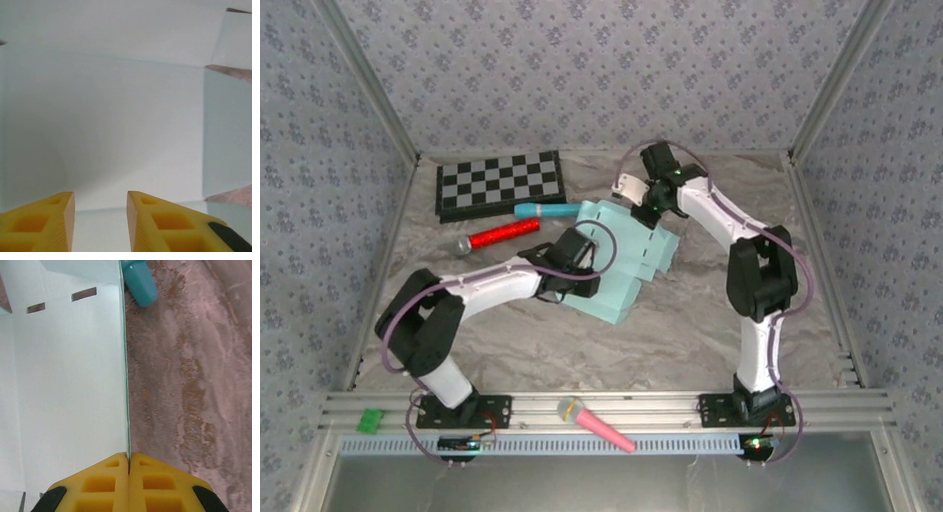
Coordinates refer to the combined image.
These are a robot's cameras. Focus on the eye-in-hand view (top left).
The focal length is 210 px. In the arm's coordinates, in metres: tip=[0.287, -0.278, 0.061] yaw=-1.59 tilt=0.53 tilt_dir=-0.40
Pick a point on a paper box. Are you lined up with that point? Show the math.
Paper box: pixel (99, 121)
Where the gripper would land: (85, 182)
Gap right in the picture: about 0.009 m
Gap up in the picture: about 0.041 m
Picture right, in the arm's axes = (cos(yaw), sin(yaw)) = (cos(-1.59), sin(-1.59)) = (-0.019, -1.000)
Picture up, in the arm's axes = (-sin(yaw), cos(yaw)) = (1.000, -0.019)
Move = gap right * picture right + gap up * picture up = 0.009 * (-0.019, -1.000) + 0.041 * (1.000, -0.019) = (0.041, -0.010) m
Target = tip + move = (0.287, -0.278) + (0.041, -0.010) = (0.328, -0.288) m
Distance to move = sqrt(0.041^2 + (-0.010)^2) = 0.042 m
Lined up (within 0.02 m)? 0.042 >= 0.02, so no
